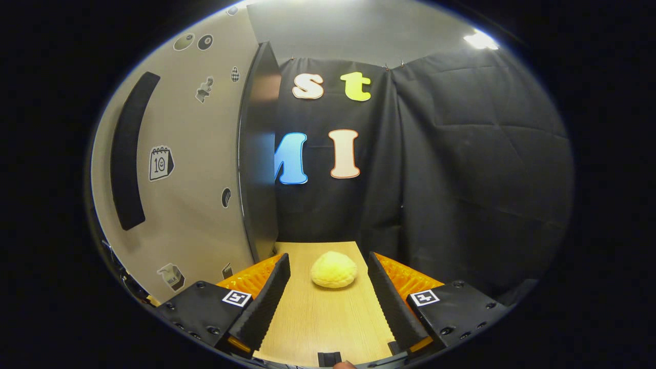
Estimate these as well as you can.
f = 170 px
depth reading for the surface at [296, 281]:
51 centimeters
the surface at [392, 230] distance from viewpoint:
92 centimeters
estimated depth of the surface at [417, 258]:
75 centimeters
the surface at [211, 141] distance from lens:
22 centimeters
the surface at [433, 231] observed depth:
68 centimeters
